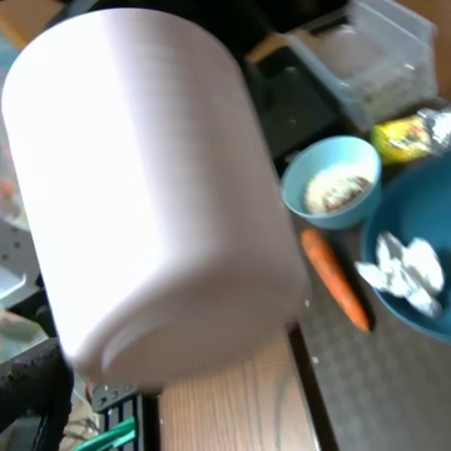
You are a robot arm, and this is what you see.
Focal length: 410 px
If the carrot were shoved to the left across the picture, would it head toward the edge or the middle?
The middle.
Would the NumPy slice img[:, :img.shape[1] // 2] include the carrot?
No.
